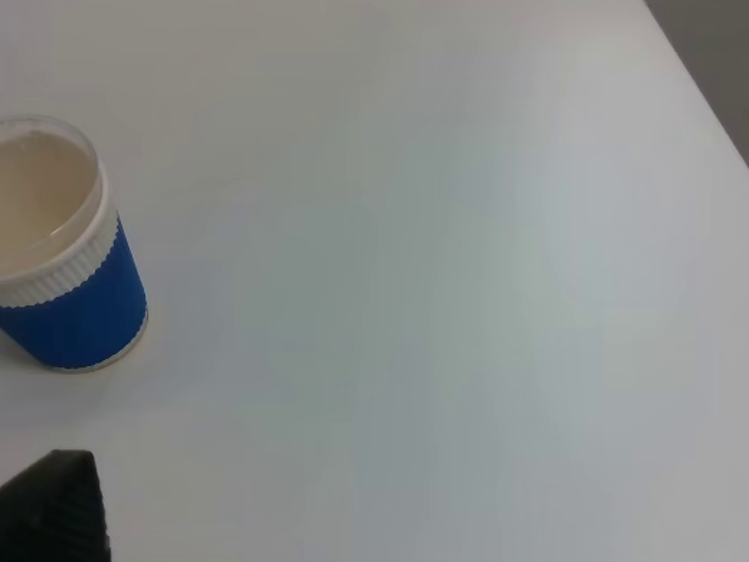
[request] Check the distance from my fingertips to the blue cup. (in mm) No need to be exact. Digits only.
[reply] 264
